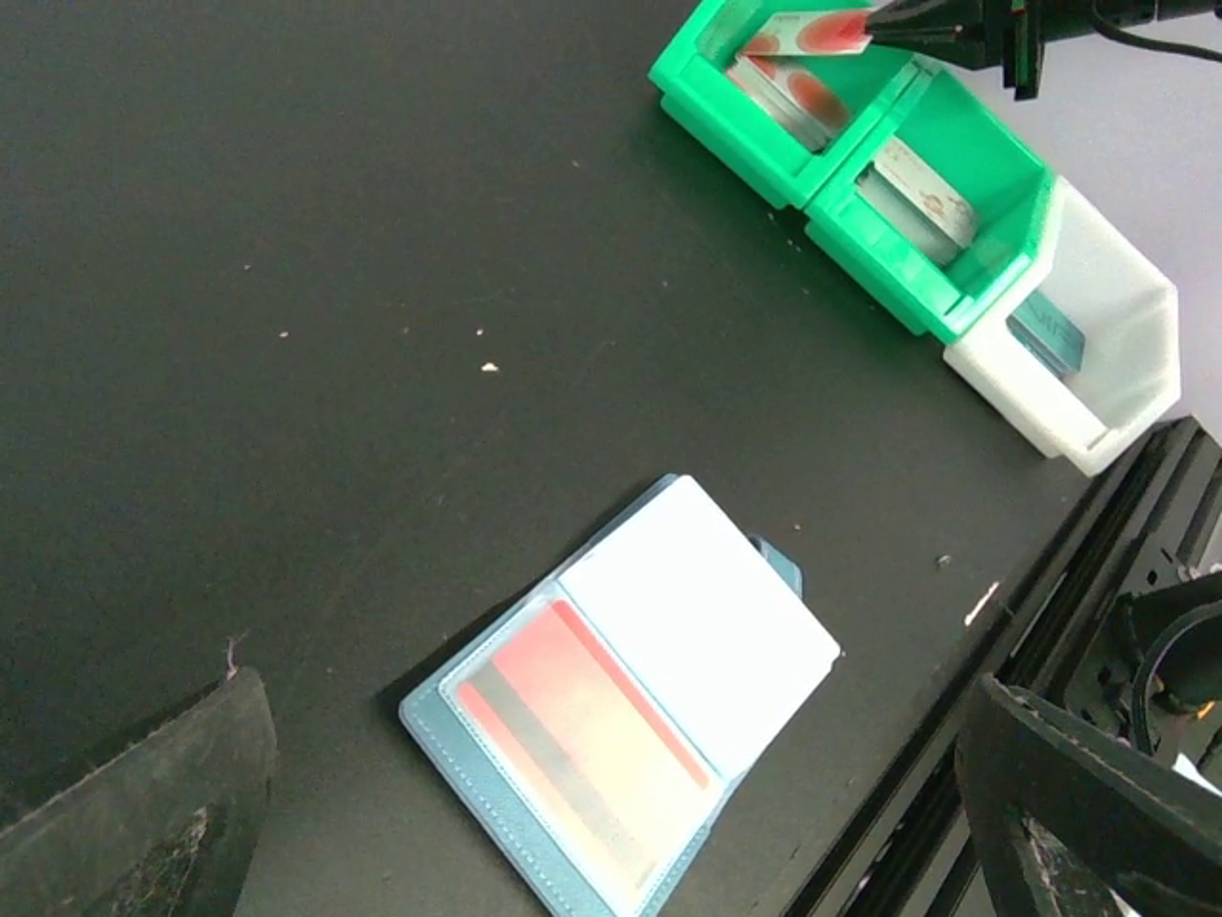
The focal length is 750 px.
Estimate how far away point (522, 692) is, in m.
0.243
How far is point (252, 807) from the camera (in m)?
0.090
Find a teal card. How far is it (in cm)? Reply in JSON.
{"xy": [1047, 337], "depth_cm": 53.0}
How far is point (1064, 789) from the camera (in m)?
0.073
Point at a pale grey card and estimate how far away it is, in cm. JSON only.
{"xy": [932, 191], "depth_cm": 52.5}
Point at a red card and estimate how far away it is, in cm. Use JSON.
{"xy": [573, 736], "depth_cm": 24.5}
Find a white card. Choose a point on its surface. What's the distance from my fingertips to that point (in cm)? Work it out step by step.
Where the fingertips would meet: pixel (617, 723), depth ≈ 9.6 cm
White card: pixel (697, 612), depth ≈ 28.4 cm
Ahead = object depth - fingertip depth = 28.4 - 9.6 = 18.8 cm
Right of the fingertips ≈ 3.2 cm
Down from the fingertips ≈ 2.3 cm
Distance = sqrt(ahead^2 + right^2 + down^2) = sqrt(18.8^2 + 3.2^2 + 2.3^2) = 19.2 cm
